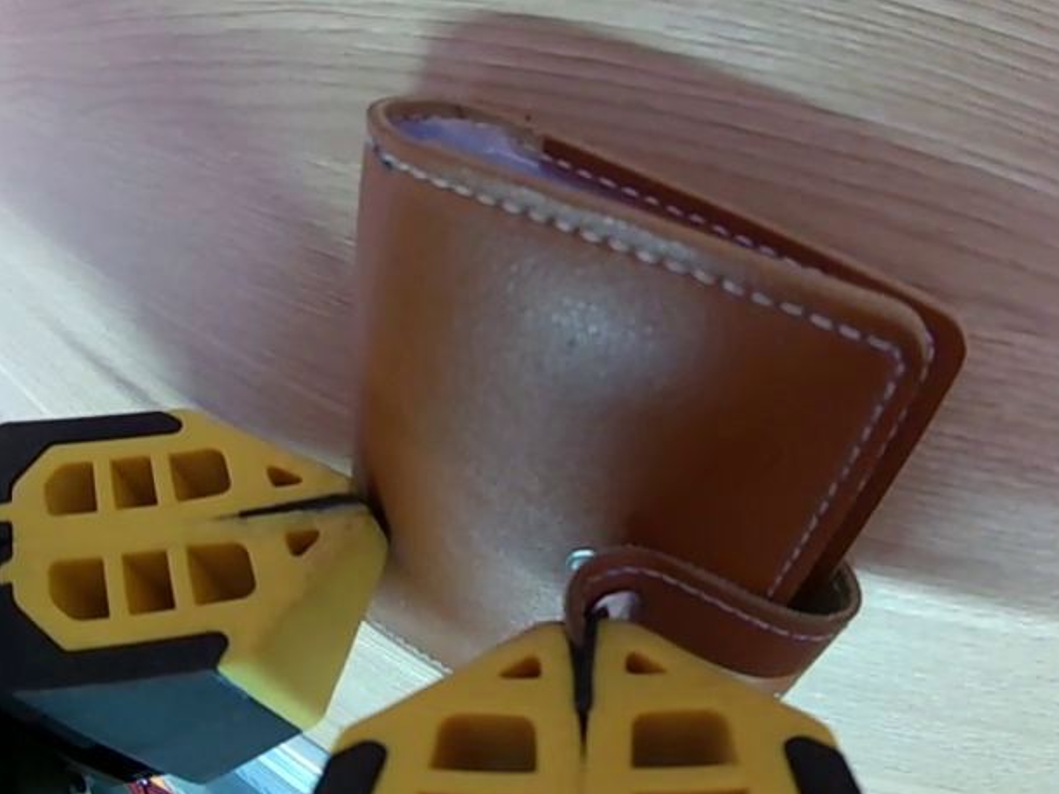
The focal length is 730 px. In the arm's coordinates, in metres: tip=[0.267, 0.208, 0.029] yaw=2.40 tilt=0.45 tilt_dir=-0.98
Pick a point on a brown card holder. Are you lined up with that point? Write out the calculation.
Brown card holder: pixel (606, 364)
Spot straight below the gripper: (655, 550)
Error right in the picture: about -0.003 m
Error up in the picture: about 0.040 m
Picture right, in the arm's axes = (cos(yaw), sin(yaw)) = (cos(2.40), sin(2.40)) = (-0.737, 0.675)
Picture up, in the arm's axes = (-sin(yaw), cos(yaw)) = (-0.675, -0.737)
Move = error right * picture right + error up * picture up = -0.003 * (-0.737, 0.675) + 0.040 * (-0.675, -0.737) = (-0.025, -0.032) m
Goal = tip + move = (0.267, 0.208) + (-0.025, -0.032) = (0.242, 0.176) m
Distance to move = sqrt((-0.025)^2 + (-0.032)^2) = 0.041 m
Lined up (within 0.02 m)? 0.041 >= 0.02, so no
